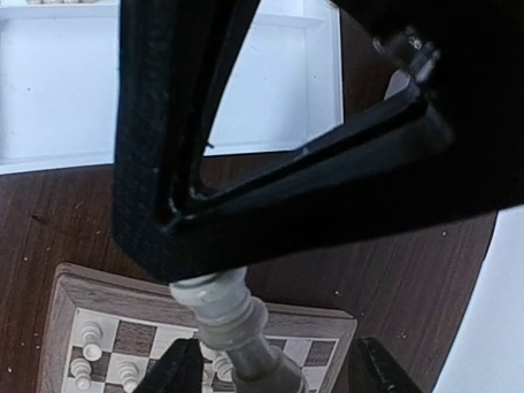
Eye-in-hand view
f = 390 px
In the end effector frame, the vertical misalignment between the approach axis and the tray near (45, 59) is 2.0 in up.
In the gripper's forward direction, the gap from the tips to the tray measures 7.1 in.
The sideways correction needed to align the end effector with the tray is 6.3 in to the left.
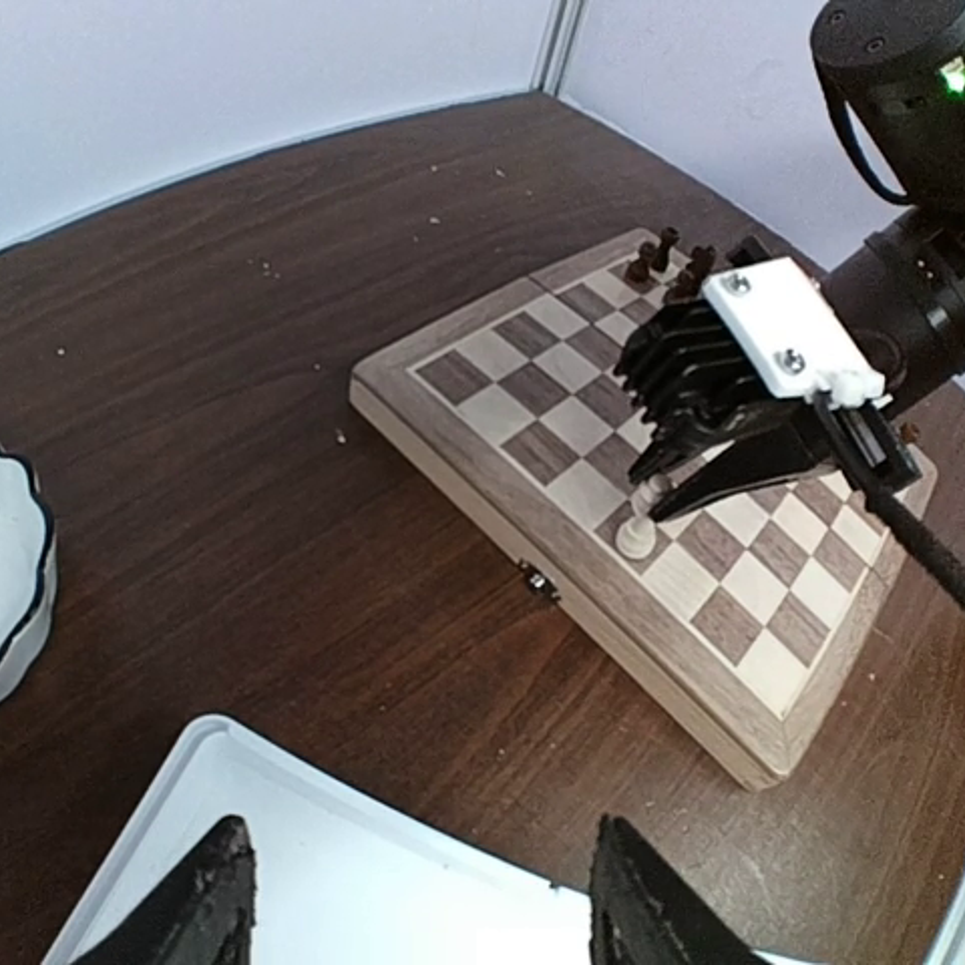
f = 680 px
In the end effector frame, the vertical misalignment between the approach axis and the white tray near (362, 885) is 5.4 in down.
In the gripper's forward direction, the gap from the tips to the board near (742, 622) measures 7.0 in.
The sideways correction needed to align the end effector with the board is 5.8 in to the right.
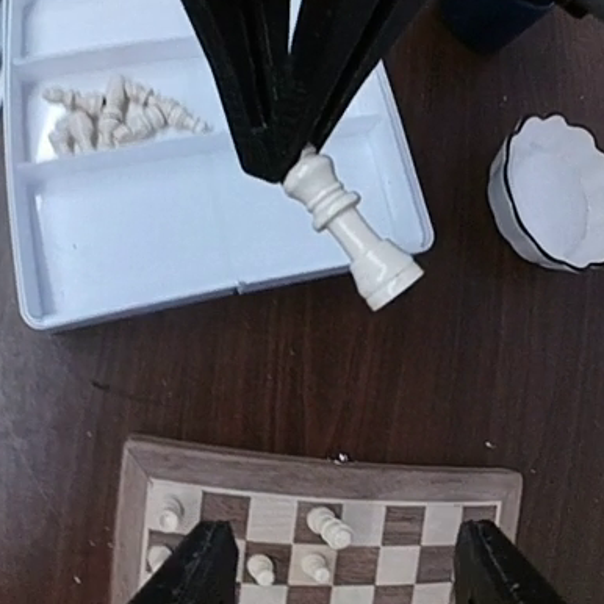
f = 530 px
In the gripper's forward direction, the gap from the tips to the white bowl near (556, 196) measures 14.8 in.
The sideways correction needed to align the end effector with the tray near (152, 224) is 5.0 in to the left.
